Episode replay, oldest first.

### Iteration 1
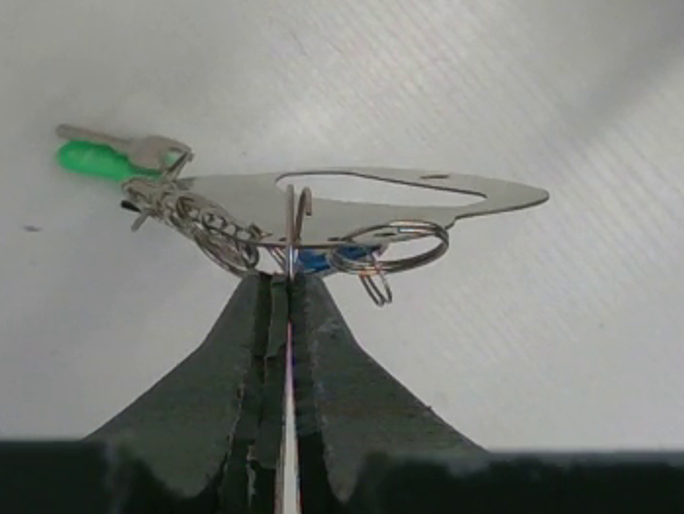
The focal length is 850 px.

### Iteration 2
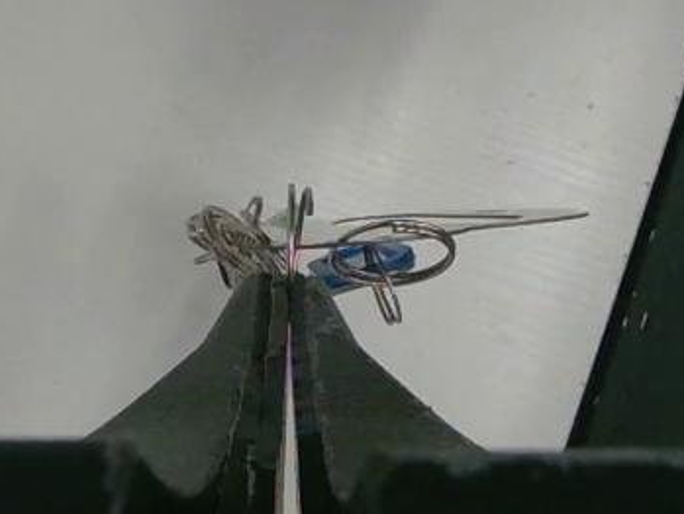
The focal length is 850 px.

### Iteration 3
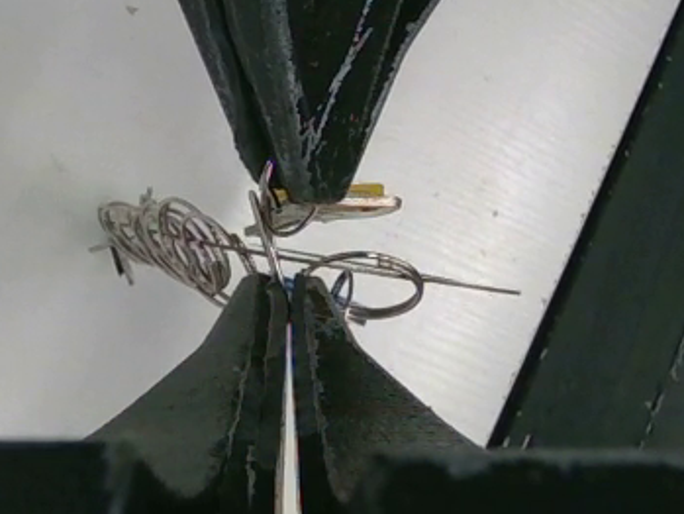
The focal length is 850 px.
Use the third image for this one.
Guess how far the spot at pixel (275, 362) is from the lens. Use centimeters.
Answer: 10.2
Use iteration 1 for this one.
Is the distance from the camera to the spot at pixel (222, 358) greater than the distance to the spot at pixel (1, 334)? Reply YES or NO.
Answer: NO
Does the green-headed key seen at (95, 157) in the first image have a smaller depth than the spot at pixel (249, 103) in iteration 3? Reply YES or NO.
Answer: NO
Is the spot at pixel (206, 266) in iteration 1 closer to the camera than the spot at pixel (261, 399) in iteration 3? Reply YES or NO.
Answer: NO
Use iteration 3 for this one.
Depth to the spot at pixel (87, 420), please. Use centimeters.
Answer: 37.0
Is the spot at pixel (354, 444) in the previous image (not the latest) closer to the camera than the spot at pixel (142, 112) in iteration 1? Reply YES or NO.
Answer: YES
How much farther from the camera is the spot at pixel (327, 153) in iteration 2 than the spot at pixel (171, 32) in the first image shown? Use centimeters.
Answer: 8.0
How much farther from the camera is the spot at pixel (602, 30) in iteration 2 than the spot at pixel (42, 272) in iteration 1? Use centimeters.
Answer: 7.8
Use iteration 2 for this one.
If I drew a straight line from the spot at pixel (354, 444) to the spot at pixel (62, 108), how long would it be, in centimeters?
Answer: 36.0
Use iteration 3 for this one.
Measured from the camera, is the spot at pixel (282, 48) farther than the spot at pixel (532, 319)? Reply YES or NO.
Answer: NO
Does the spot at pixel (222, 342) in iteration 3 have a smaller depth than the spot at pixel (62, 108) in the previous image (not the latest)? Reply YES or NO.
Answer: YES
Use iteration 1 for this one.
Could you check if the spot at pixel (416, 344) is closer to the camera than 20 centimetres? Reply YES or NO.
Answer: NO
